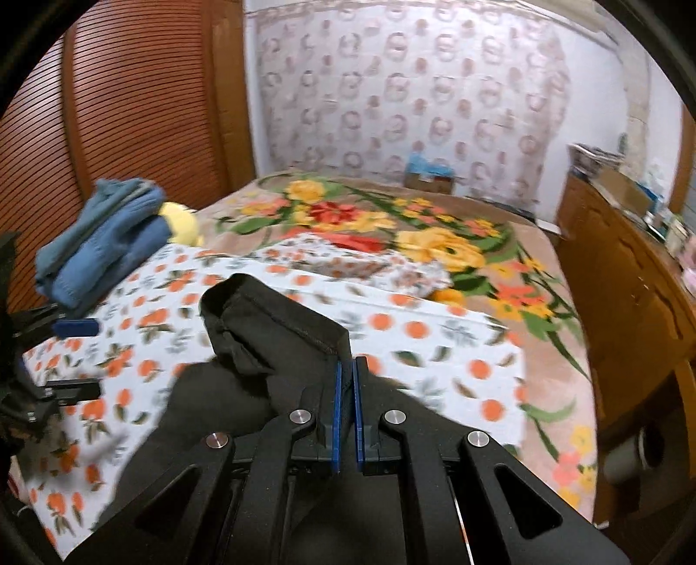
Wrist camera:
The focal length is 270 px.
> Which one's nearer, the surface at x=258, y=111 or the surface at x=296, y=195?
The surface at x=296, y=195, it seems.
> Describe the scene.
A gripper holds up part of a dark garment over a bed spread with floral and orange-fruit-patterned fabrics. Folded blue clothes sit on the left near a slatted wooden wardrobe, and a wooden cabinet with clutter on top stands on the right. A pale patterned curtain hangs at the back.
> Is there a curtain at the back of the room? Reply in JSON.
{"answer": "yes"}
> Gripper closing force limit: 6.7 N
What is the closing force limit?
The gripper's closing force limit is 6.7 N.
> Guess how far the surface at x=459, y=87 is from the lens.
That's 1.2 m.
> If I'm looking through this camera, how far away is the bed located at x=543, y=304?
Around 0.6 m.
